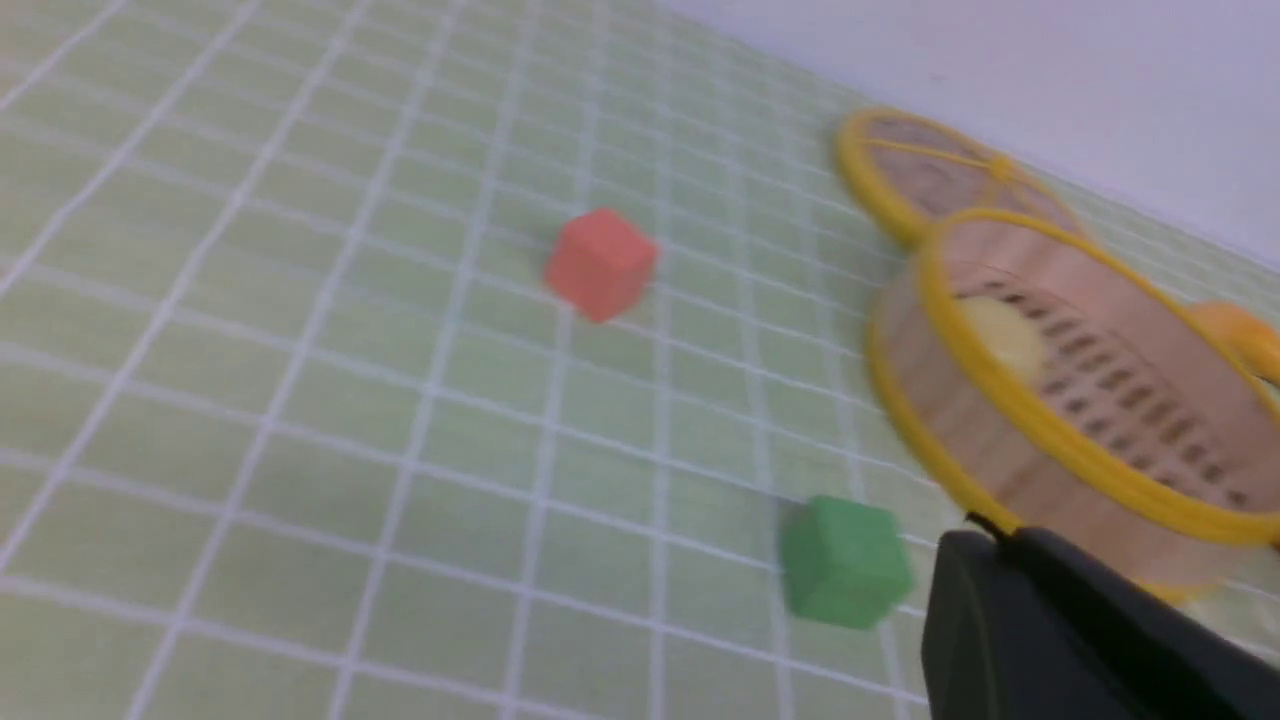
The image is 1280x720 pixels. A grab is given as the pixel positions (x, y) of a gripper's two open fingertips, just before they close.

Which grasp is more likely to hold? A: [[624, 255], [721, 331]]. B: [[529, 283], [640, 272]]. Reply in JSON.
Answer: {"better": "B", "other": "slips"}

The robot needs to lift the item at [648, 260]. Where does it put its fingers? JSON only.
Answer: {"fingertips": [[549, 245], [637, 320]]}

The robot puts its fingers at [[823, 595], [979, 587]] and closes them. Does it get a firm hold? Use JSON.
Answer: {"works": false, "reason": "finger_hits_object"}

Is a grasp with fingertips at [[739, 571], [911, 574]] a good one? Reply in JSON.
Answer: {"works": true}

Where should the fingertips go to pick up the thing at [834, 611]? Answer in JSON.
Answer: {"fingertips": [[789, 487], [838, 669]]}

